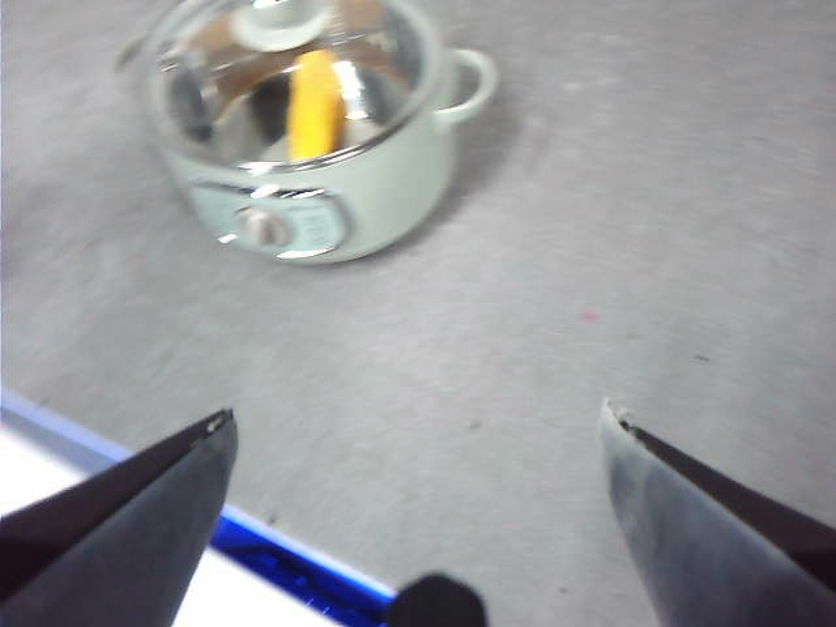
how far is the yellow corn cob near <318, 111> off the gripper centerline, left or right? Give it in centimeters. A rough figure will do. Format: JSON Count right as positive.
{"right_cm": -9}

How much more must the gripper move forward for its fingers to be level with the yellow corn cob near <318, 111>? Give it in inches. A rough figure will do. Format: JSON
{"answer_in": 16}

